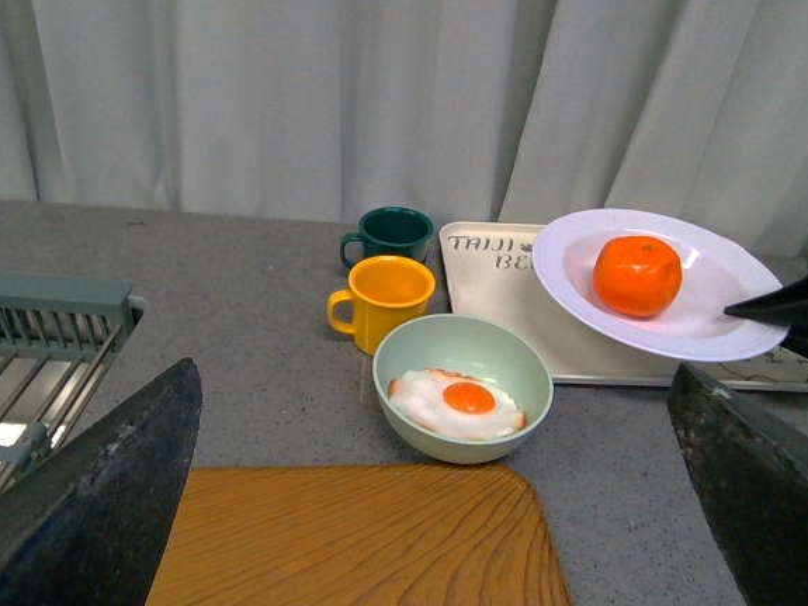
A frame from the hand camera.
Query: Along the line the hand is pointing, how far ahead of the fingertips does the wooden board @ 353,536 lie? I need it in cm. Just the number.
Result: 14.8
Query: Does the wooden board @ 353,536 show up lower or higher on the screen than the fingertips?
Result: lower
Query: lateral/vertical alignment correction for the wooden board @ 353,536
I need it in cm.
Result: 2.6 left; 25.6 down
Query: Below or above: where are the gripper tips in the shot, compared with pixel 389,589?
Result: above
